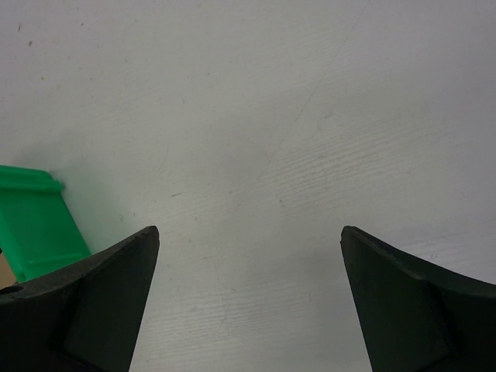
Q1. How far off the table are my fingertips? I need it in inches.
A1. roughly 3.9 inches

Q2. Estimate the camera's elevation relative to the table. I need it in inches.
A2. roughly 9.6 inches

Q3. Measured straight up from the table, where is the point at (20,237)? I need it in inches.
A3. roughly 2.4 inches

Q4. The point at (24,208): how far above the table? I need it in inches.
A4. roughly 1.8 inches

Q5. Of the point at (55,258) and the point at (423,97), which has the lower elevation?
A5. the point at (423,97)

